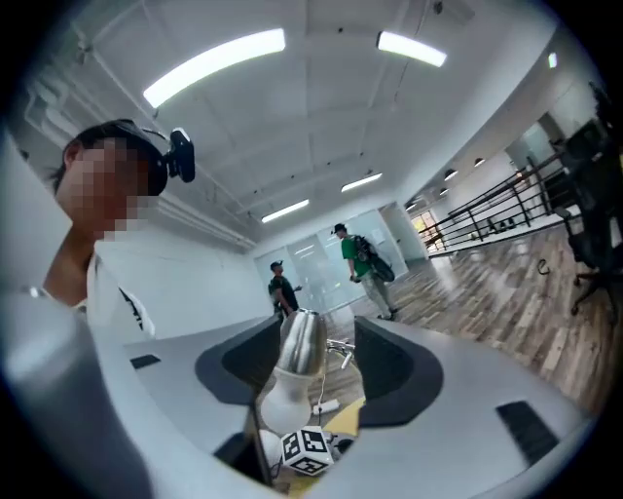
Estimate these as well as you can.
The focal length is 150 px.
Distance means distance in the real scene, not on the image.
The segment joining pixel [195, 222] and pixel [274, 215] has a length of 1.9 m.
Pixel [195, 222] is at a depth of 2.1 m.
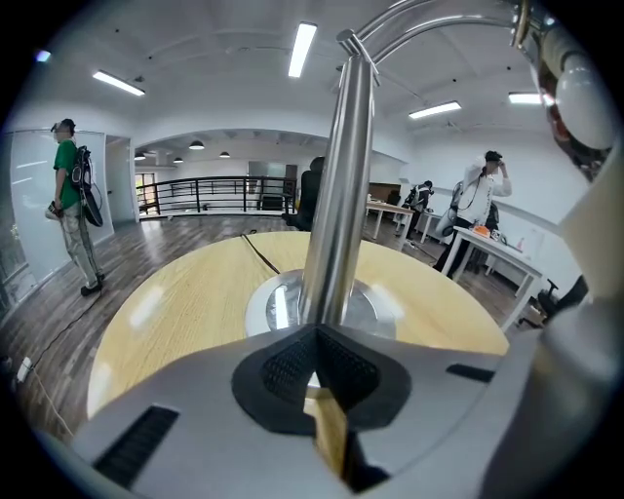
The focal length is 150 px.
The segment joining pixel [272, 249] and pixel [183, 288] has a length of 0.2 m.
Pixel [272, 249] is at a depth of 0.3 m.
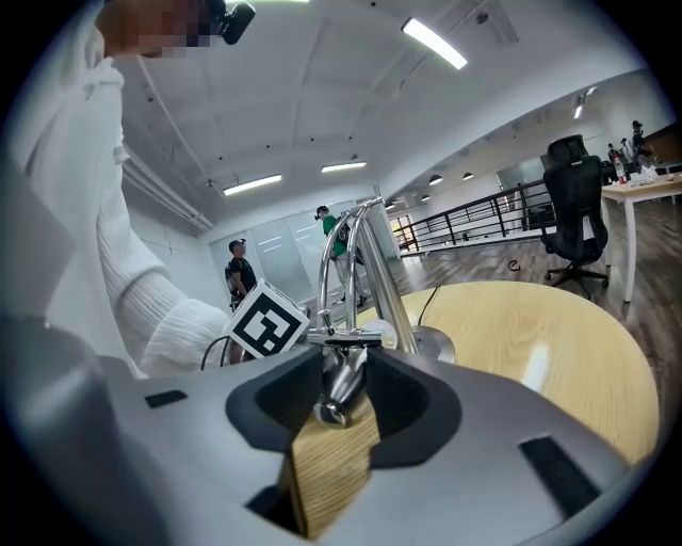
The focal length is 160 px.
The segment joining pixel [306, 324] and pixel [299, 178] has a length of 5.2 m.
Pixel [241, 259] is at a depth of 2.3 m.
